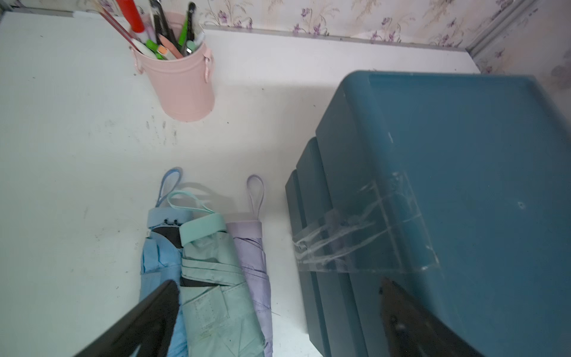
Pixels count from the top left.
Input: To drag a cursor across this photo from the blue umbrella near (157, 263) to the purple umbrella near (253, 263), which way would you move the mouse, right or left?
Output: right
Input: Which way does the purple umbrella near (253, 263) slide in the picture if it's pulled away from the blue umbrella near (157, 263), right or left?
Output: right
